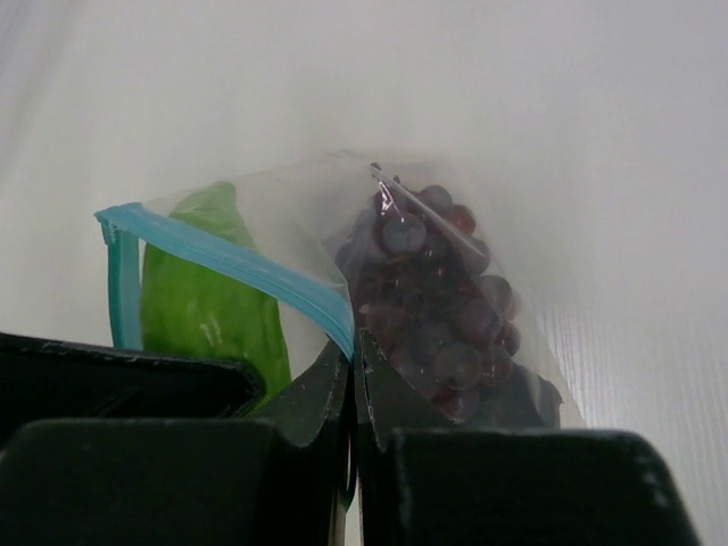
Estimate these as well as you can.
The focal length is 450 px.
The camera is separated from the surface at (497, 213) by 275 mm.
From the surface at (410, 397) to the surface at (416, 325) it is 157 mm.
In this image, the depth of the surface at (410, 397) is roughly 91 mm.
